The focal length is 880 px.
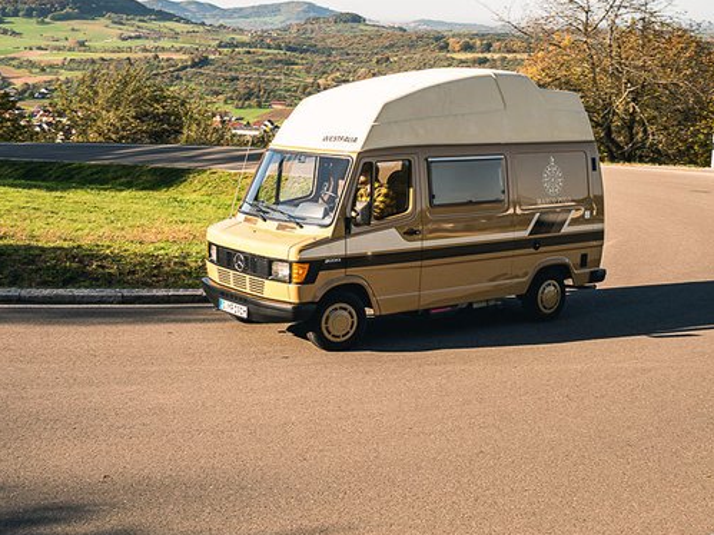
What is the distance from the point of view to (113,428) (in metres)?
6.51

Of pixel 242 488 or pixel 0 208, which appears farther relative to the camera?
pixel 0 208

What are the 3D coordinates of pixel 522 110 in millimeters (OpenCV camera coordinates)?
(1904, -1826, 10219)

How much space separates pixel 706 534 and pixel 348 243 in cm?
440

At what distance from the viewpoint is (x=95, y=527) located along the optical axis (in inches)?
197

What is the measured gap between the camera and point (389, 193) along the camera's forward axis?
907 cm

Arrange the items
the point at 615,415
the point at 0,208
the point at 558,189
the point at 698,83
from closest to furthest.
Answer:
1. the point at 615,415
2. the point at 558,189
3. the point at 0,208
4. the point at 698,83

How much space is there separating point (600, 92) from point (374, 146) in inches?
1236

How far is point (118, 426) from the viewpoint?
654cm

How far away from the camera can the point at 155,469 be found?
229 inches

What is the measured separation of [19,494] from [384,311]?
4.57m

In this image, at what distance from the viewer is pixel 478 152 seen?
9744 mm

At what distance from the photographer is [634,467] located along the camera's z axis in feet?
20.7

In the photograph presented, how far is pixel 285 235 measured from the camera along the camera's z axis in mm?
8856

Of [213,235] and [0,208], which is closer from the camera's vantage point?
[213,235]

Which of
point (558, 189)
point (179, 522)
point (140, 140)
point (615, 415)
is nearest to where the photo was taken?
point (179, 522)

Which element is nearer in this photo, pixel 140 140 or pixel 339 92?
pixel 339 92

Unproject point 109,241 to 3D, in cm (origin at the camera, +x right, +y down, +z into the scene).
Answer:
(-406, -44, 1406)

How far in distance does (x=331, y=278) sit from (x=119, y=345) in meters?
2.22

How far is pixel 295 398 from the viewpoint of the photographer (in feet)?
24.3

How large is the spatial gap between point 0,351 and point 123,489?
3.37 meters

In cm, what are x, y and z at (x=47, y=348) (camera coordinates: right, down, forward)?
(-302, 78, 838)

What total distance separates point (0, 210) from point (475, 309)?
1105 centimetres
